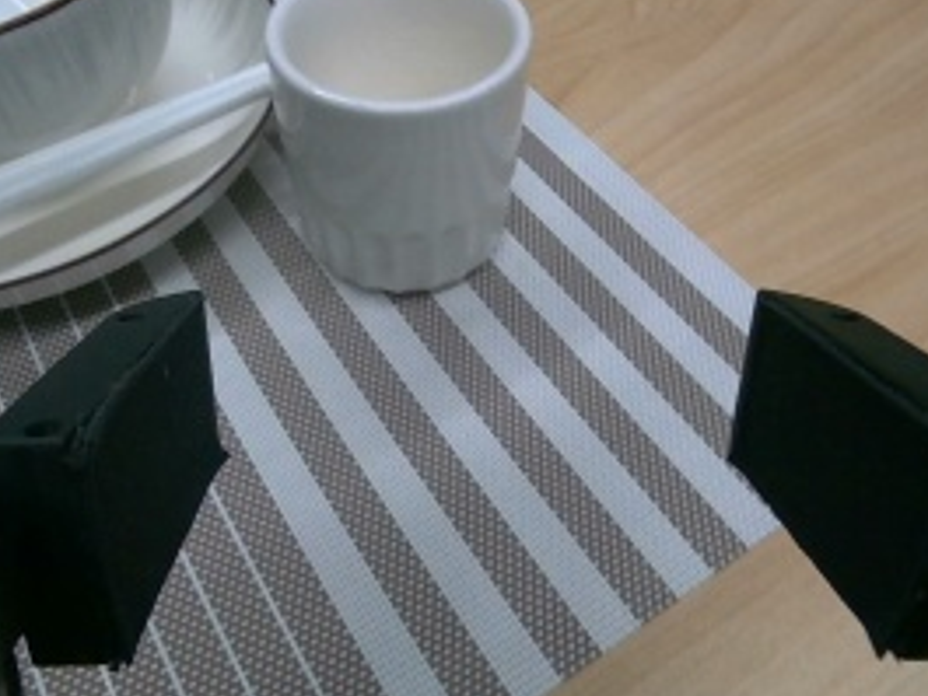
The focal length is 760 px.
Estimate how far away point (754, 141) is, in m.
0.263
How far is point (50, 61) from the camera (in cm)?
18.3
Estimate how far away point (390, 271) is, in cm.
21.4
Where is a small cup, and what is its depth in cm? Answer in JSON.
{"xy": [397, 33], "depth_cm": 21.1}
